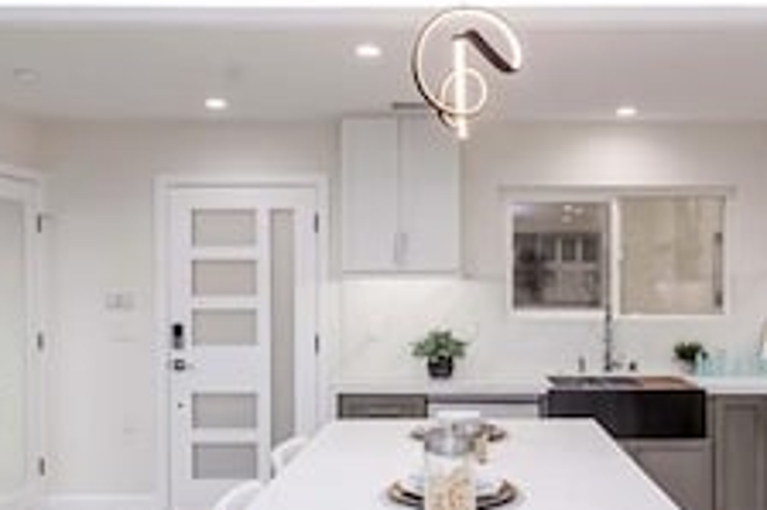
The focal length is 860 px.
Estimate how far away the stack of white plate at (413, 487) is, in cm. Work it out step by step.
Edge pixels: (388, 489), (516, 489)
Real size ≈ 34.0 cm
Size in the image = 516 - 388 = 128 px
Distance from the camera = focal length · real size / size in the image = 860 · 34.0 / 128 = 228.4 cm
